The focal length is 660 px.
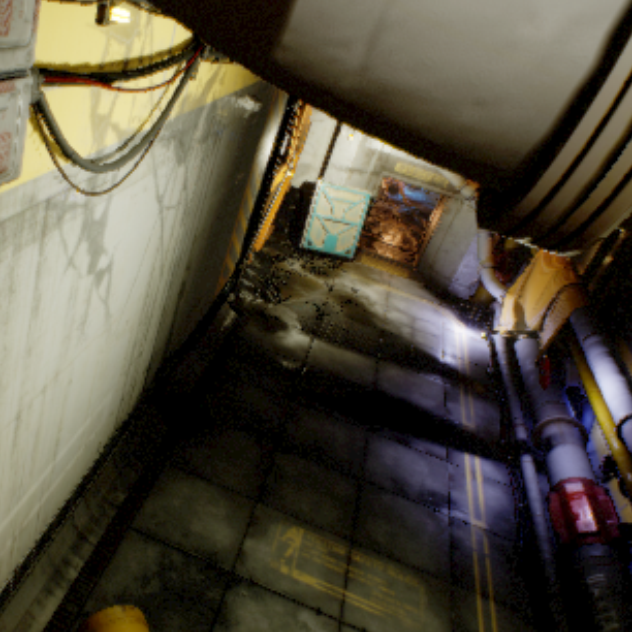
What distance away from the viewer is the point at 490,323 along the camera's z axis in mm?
19356

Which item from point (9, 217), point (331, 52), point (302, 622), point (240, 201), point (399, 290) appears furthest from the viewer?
point (399, 290)

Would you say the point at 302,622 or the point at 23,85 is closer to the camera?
the point at 23,85

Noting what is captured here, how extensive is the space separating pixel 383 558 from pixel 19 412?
6549 millimetres

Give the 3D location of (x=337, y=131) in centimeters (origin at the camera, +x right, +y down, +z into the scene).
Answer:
(45, -524, 1945)

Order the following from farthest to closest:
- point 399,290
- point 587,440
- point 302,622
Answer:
point 399,290
point 587,440
point 302,622

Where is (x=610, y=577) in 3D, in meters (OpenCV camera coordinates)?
(4.00, 3.69, 10.22)

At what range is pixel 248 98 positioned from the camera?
9.43m

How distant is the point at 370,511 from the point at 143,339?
4.76 meters

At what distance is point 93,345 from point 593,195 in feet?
19.3

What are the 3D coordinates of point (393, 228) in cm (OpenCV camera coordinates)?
(245, -302, 2397)

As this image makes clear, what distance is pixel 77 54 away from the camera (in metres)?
3.90

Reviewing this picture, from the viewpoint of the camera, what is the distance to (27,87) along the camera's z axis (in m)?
3.09

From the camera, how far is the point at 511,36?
1.03m

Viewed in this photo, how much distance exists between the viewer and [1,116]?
9.64ft

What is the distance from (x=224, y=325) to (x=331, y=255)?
21.0 feet

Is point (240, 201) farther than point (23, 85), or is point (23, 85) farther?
point (240, 201)

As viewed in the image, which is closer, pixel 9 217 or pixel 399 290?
pixel 9 217

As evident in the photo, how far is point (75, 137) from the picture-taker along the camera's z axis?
14.0 feet

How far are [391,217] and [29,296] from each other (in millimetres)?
21308

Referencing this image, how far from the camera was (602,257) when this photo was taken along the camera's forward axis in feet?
59.7

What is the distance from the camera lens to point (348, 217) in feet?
64.5

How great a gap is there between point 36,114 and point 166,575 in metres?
6.46
